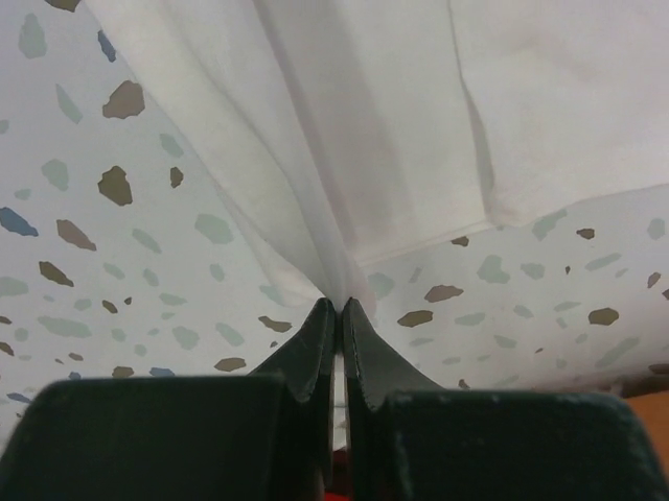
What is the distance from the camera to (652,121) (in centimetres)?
17.3

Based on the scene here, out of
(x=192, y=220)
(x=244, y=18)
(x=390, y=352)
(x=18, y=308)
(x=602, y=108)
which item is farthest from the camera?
(x=18, y=308)

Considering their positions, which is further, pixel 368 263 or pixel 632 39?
pixel 368 263

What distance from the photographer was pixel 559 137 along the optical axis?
17.7 centimetres

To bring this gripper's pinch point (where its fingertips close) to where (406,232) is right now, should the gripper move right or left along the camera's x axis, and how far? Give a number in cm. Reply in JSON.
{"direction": "right", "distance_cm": 3.3}

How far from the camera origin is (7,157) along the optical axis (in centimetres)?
17.6

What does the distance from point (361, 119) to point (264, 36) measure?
4.8 cm

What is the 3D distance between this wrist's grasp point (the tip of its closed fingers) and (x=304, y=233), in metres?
0.041

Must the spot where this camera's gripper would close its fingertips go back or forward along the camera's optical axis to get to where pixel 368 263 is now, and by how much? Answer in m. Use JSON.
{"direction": "forward", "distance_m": 0.065}

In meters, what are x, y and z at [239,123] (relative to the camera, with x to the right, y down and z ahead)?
(-0.039, -0.051, 0.157)

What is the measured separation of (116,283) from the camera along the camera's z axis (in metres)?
0.219

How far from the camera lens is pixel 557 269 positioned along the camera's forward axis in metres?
0.221

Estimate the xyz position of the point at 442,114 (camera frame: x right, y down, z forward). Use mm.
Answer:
(41, -59, 170)

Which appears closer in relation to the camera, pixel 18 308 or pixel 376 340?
pixel 376 340

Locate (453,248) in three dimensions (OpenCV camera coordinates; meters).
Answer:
(0.056, -0.004, 0.211)

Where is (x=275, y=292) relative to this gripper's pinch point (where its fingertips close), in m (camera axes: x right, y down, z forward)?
(-0.035, 0.002, 0.075)

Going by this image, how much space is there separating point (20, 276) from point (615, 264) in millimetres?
317

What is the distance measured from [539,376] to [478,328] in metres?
0.071

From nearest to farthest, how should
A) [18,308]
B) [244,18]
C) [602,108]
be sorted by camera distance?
1. [244,18]
2. [602,108]
3. [18,308]

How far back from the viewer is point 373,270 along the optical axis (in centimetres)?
21.8

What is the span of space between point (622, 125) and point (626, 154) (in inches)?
0.58

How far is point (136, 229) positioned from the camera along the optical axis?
19.9 cm

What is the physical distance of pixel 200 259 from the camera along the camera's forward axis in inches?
8.31

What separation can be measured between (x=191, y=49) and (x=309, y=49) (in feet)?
0.140

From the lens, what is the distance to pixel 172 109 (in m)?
0.155

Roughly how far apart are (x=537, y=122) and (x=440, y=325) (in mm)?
123

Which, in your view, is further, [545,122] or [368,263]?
[368,263]
